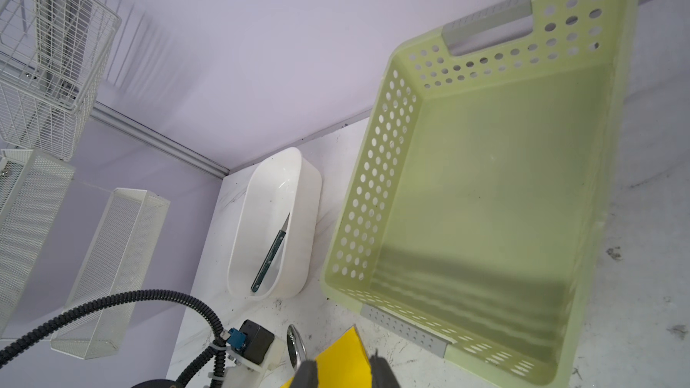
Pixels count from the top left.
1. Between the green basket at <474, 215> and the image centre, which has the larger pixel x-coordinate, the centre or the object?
the object
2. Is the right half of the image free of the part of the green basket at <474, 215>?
no
